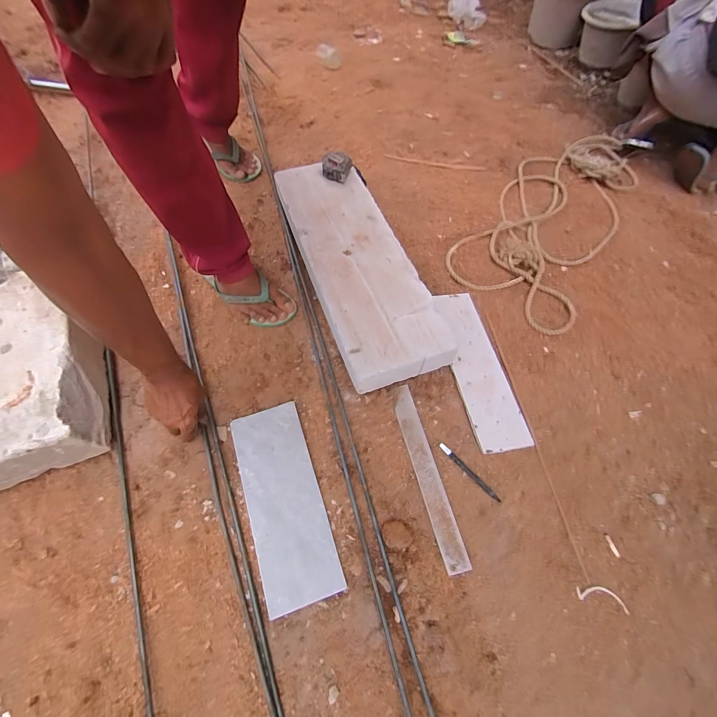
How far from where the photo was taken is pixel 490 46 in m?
1.453

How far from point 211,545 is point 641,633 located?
26.44 inches

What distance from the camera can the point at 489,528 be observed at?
54.2cm

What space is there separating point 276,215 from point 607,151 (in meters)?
1.107

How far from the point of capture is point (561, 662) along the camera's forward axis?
1.585 feet

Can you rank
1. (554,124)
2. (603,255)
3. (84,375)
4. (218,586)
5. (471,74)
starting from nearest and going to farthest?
(218,586)
(84,375)
(603,255)
(554,124)
(471,74)

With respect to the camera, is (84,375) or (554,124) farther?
(554,124)

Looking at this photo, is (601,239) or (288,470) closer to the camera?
(288,470)

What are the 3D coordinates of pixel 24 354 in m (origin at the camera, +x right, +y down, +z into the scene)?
(-0.522, -0.007, 0.519)

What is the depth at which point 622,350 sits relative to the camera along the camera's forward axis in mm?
726

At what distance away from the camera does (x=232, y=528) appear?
528mm

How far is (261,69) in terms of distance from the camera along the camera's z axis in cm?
119.3

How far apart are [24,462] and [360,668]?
56.0 centimetres

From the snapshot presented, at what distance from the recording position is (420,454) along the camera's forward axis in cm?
58.1

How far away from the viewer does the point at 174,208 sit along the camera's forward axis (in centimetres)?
49.4

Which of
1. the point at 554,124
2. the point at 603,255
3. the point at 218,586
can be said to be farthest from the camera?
the point at 554,124

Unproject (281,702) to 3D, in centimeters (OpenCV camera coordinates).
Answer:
(-10.3, 46.1, 44.5)

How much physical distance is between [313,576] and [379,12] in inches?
89.88

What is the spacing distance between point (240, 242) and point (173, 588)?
58.7 centimetres

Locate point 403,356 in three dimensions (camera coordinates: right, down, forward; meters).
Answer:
(0.078, -0.003, 0.577)

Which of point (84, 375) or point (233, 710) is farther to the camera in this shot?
point (84, 375)

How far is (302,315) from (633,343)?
2.454 feet

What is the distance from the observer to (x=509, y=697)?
1.516 feet
